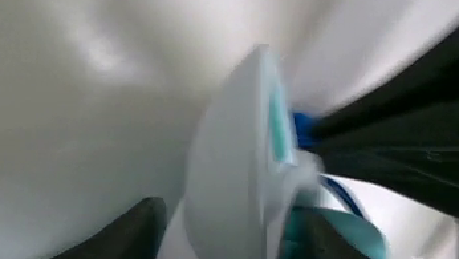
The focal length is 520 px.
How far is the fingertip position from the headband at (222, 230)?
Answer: 30 mm
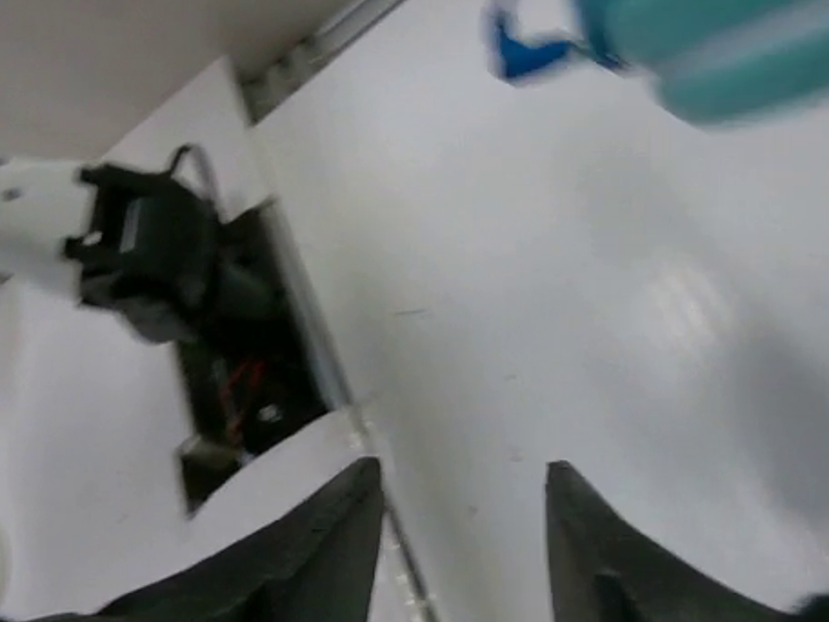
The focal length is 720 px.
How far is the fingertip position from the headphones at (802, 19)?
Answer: 100 mm
